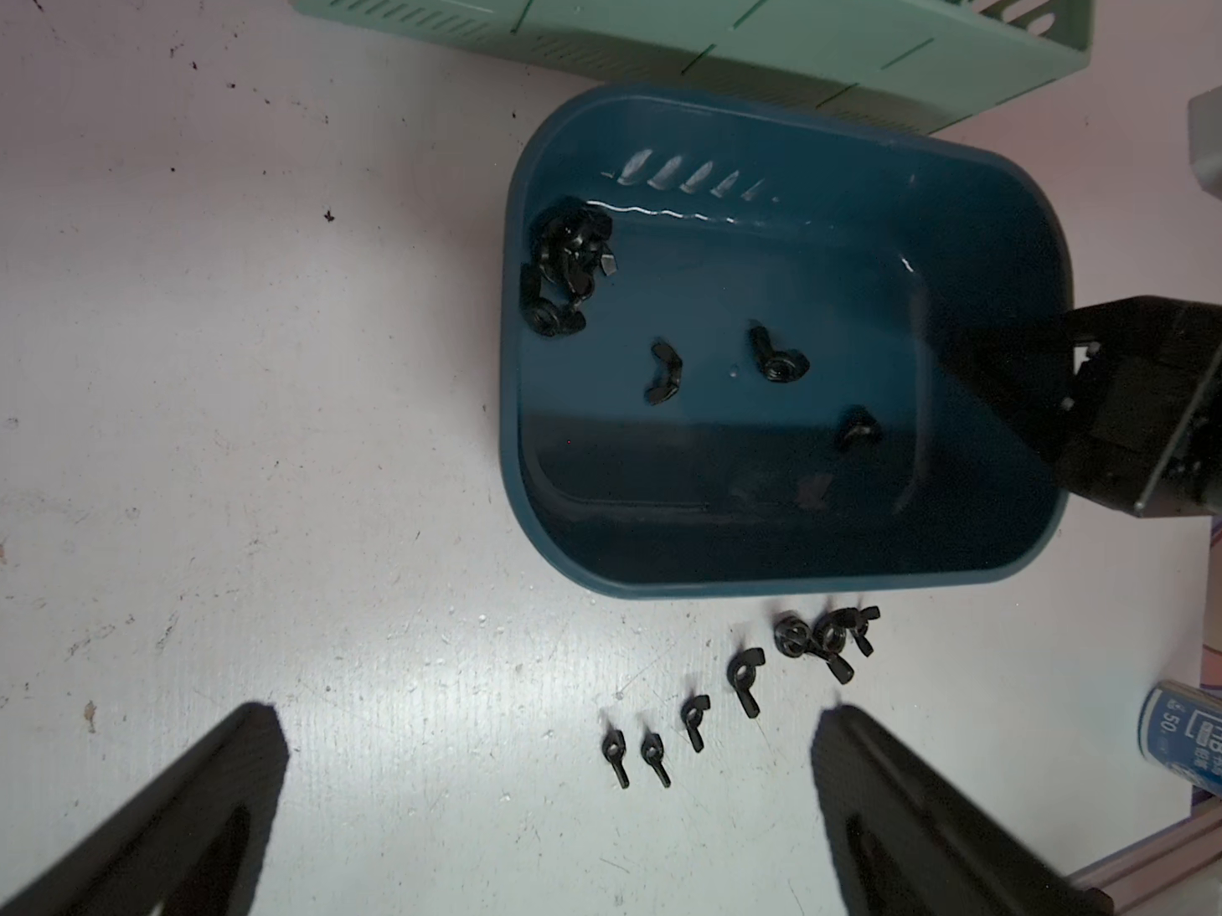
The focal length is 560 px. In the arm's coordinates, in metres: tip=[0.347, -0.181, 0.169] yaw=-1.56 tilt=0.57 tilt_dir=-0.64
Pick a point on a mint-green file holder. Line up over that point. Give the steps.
Mint-green file holder: at (697, 3)
Where the gripper would land: (415, 537)
Offset right in the image ~ 0.093 m
Offset up in the image ~ 0.189 m
Image right, in the arm's axes = (cos(yaw), sin(yaw)) = (cos(-1.56), sin(-1.56)) = (0.011, -1.000)
Image up, in the arm's axes = (-sin(yaw), cos(yaw)) = (1.000, 0.011)
Move = offset right * image right + offset up * image up = 0.093 * (0.011, -1.000) + 0.189 * (1.000, 0.011) = (0.190, -0.091) m
Goal = tip + move = (0.347, -0.181) + (0.190, -0.091) = (0.537, -0.272) m
Distance to move = sqrt(0.190**2 + (-0.091)**2) = 0.211 m
Lined up before moving (within 0.02 m)? 0.211 >= 0.02, so no
